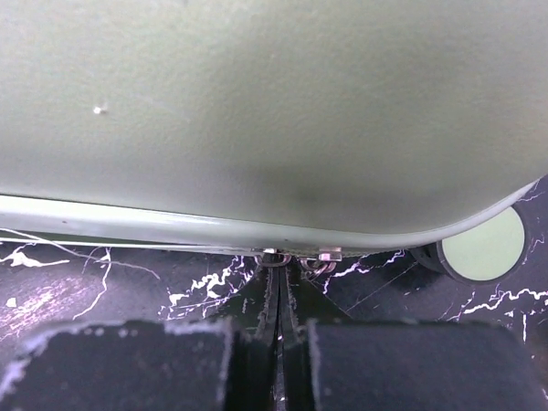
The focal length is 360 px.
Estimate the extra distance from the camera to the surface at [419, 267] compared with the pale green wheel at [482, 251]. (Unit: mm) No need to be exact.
46 millimeters
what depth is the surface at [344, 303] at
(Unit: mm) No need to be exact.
87 millimeters
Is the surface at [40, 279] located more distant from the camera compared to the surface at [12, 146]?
yep
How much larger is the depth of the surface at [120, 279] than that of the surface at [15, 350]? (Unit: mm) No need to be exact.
193 millimeters
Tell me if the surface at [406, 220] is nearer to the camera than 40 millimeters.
nope
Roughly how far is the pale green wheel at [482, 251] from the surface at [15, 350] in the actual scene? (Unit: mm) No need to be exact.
212 millimeters
